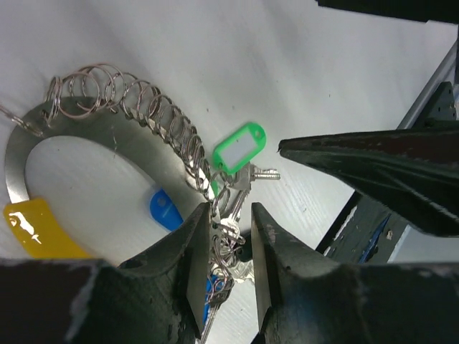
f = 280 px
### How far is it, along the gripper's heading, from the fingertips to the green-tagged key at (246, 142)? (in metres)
I'd say 0.06 metres.

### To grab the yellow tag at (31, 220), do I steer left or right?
My answer: left.

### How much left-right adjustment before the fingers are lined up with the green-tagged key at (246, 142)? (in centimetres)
Roughly 1 centimetre right for the green-tagged key at (246, 142).

